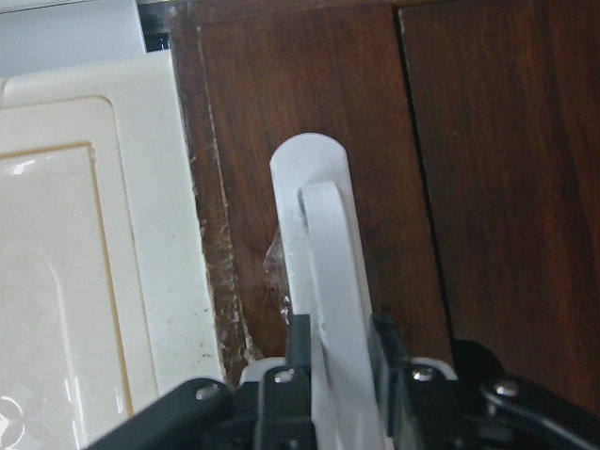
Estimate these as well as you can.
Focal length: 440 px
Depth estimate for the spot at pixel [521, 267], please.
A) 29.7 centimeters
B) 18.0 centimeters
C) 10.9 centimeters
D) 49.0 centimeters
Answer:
B
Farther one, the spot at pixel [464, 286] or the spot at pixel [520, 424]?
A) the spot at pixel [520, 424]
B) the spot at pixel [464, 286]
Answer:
B
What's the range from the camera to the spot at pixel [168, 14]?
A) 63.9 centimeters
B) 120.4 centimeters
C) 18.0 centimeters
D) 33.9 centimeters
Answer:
C
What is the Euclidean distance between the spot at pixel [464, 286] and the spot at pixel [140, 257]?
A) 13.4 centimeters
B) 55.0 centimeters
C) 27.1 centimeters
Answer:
A
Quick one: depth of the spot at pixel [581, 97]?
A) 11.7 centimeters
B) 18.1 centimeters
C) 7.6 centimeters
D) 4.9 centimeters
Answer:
B
